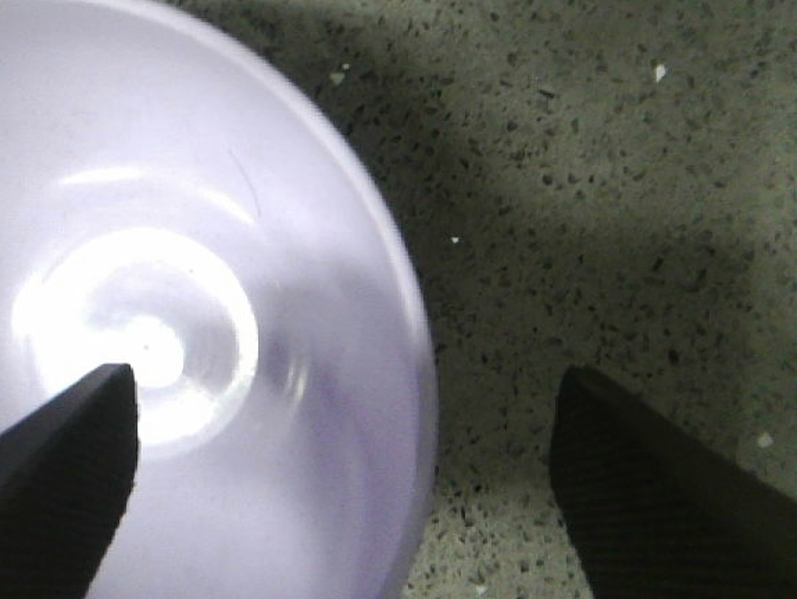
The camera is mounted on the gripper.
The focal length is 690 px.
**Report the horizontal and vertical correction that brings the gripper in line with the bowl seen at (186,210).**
left 3.7 centimeters, up 2.2 centimeters

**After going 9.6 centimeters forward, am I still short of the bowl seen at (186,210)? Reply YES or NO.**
NO

